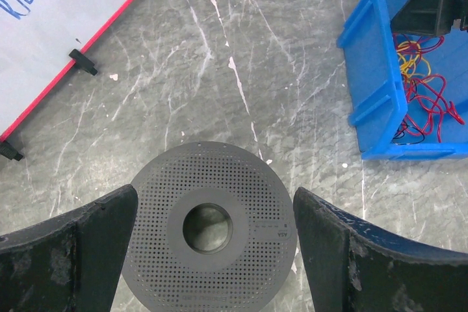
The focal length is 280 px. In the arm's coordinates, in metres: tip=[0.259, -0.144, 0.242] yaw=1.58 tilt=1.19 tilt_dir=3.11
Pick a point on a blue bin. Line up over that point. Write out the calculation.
Blue bin: pixel (467, 58)
Going straight down, the gripper lands at: (204, 221)
Offset right in the picture: about 0.348 m
Offset up in the picture: about 0.217 m
Picture right, in the arm's axes = (cos(yaw), sin(yaw)) = (cos(1.58), sin(1.58)) = (-0.009, 1.000)
Picture up, in the arm's axes = (-sin(yaw), cos(yaw)) = (-1.000, -0.009)
Move = offset right * picture right + offset up * picture up = 0.348 * (-0.009, 1.000) + 0.217 * (-1.000, -0.009) = (-0.220, 0.346) m
Goal = tip + move = (0.259, -0.144) + (-0.220, 0.346) = (0.039, 0.202) m
Length of the move = sqrt((-0.220)^2 + 0.346^2) = 0.410 m
Lined up already (within 0.02 m)? 0.410 >= 0.02, so no
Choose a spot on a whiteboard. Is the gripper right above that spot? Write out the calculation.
Whiteboard: pixel (15, 36)
Going straight down, the gripper lands at: (204, 221)
Offset right in the picture: about -0.235 m
Offset up in the picture: about 0.205 m
Picture right, in the arm's axes = (cos(yaw), sin(yaw)) = (cos(1.58), sin(1.58)) = (-0.009, 1.000)
Picture up, in the arm's axes = (-sin(yaw), cos(yaw)) = (-1.000, -0.009)
Move = offset right * picture right + offset up * picture up = -0.235 * (-0.009, 1.000) + 0.205 * (-1.000, -0.009) = (-0.203, -0.237) m
Goal = tip + move = (0.259, -0.144) + (-0.203, -0.237) = (0.056, -0.381) m
Length of the move = sqrt((-0.203)^2 + (-0.237)^2) = 0.312 m
Lined up (within 0.02 m)? 0.312 >= 0.02, so no
